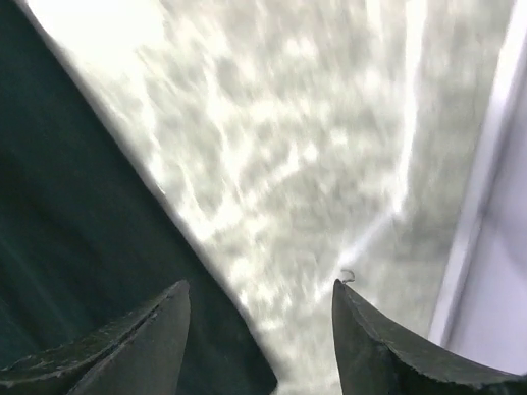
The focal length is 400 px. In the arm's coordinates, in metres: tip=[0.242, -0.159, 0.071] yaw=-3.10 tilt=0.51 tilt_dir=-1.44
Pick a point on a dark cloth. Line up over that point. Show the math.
Dark cloth: pixel (57, 241)
Where the gripper would land: (270, 233)
Gap right in the picture ~ -0.115 m
Gap up in the picture ~ -0.005 m
Picture right, in the arm's axes = (cos(yaw), sin(yaw)) = (cos(-3.10), sin(-3.10)) = (-0.999, -0.042)
Picture up, in the arm's axes = (-sin(yaw), cos(yaw)) = (0.042, -0.999)
Move = gap right * picture right + gap up * picture up = -0.115 * (-0.999, -0.042) + (-0.005) * (0.042, -0.999) = (0.115, 0.010) m
Target = tip + move = (0.242, -0.159) + (0.115, 0.010) = (0.357, -0.149) m
Length of the move = sqrt(0.115**2 + 0.010**2) = 0.115 m
Already lined up (within 0.02 m)? 0.115 >= 0.02, so no
